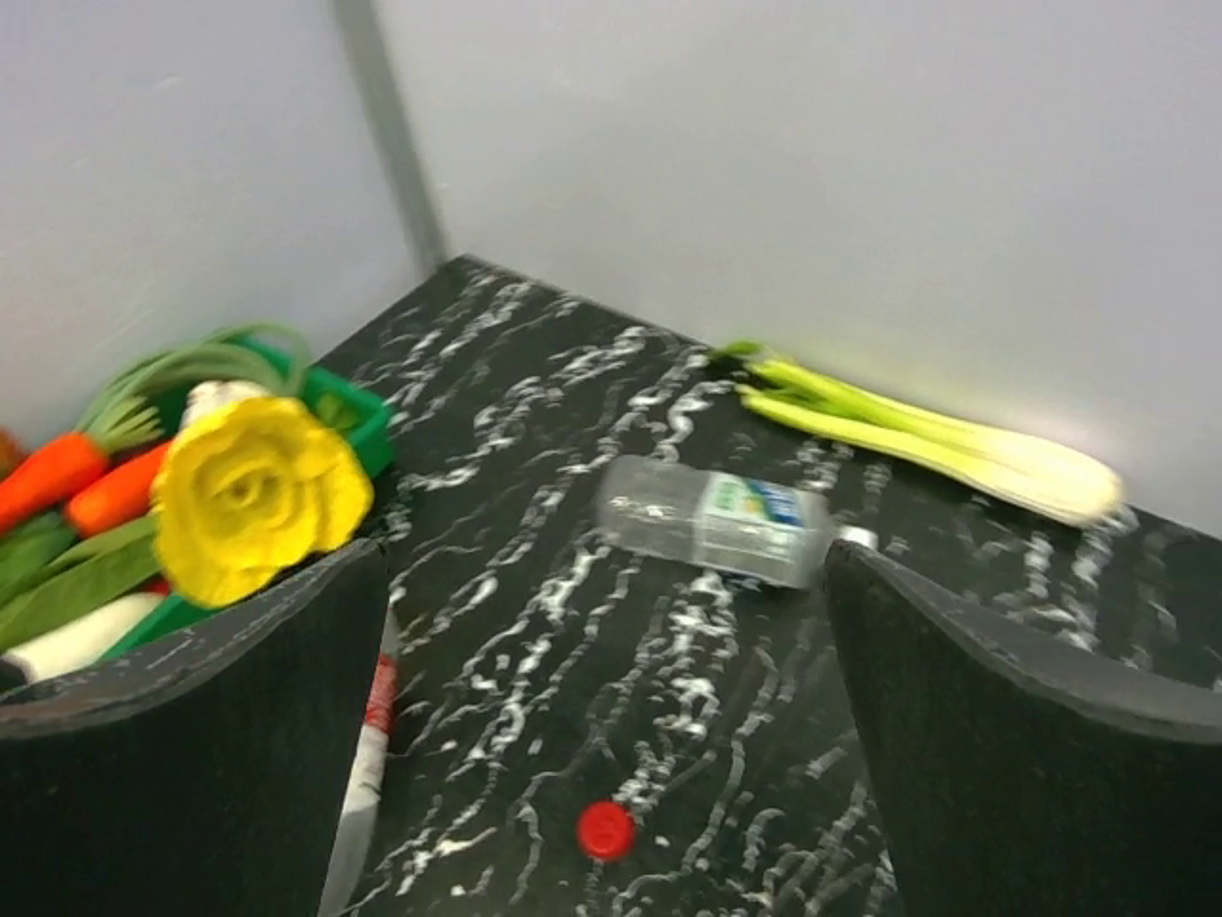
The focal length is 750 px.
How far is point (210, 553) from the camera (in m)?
0.514
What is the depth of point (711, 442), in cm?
66.9
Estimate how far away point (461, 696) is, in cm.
52.9
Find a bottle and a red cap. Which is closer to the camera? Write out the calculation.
Bottle: at (732, 524), depth: about 53.1 cm
Red cap: at (604, 830), depth: about 45.7 cm
Compare the depths: 45.7 < 53.1
Closer: red cap
